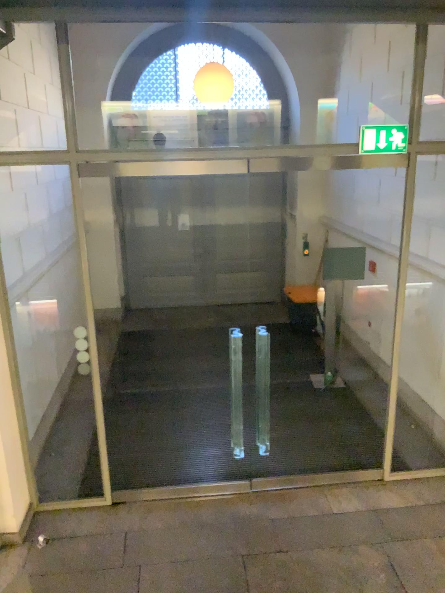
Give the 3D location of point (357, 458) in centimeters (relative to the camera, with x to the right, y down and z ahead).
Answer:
(132, 164, 484)

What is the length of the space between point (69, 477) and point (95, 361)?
137 cm

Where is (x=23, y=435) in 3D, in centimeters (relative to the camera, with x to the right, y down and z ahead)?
(-160, 118, 402)

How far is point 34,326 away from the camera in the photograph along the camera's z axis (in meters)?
4.95

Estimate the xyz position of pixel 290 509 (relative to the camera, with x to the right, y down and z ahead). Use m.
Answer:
(0.58, 1.86, 4.21)

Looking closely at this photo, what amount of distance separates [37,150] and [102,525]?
9.84 feet

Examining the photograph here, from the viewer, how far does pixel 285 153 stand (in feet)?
12.5

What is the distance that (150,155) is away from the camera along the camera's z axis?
3730mm

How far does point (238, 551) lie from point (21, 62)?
4.69 meters

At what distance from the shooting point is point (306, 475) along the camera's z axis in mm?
4652

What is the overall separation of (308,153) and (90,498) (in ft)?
11.3

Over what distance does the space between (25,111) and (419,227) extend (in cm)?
383

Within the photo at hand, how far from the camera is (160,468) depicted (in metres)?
4.76

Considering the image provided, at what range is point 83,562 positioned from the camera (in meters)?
3.69

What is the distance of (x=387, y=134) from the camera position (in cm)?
374

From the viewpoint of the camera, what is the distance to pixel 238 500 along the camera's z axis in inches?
171

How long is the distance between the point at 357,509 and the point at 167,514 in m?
1.60

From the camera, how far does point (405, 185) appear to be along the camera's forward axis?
12.9ft
